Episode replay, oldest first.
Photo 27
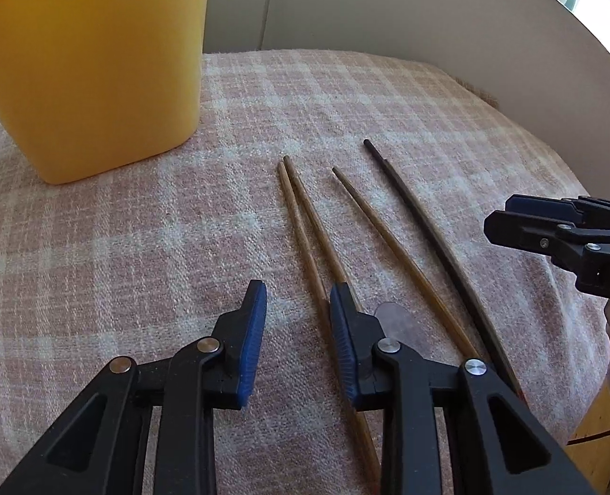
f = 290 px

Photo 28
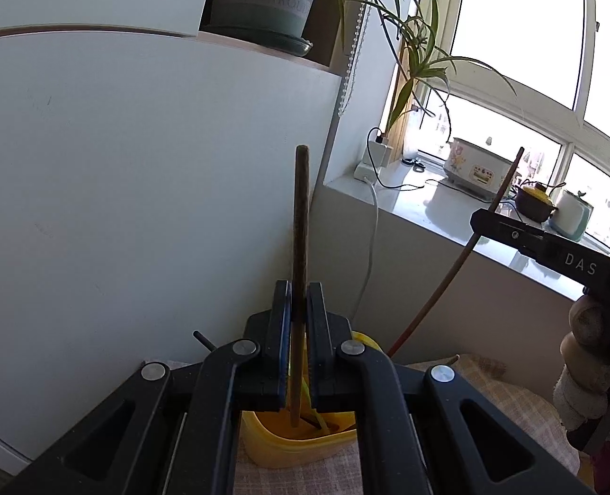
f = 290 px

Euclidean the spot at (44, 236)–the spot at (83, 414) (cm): 24
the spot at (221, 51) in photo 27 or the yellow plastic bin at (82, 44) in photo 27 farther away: spot at (221, 51) in photo 27
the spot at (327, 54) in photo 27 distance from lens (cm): 24
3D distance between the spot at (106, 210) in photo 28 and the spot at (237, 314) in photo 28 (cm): 33
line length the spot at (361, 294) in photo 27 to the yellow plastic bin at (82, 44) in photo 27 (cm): 17
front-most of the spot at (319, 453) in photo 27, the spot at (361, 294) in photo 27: spot at (319, 453) in photo 27
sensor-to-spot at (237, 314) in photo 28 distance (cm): 48
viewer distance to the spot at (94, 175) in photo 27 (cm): 13
